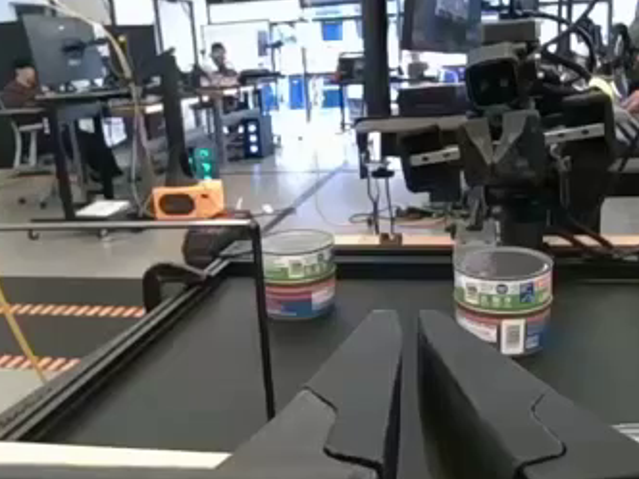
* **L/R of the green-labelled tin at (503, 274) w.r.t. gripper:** right
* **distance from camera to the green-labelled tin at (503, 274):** 526 mm
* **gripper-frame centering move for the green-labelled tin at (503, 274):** right by 119 mm, down by 151 mm
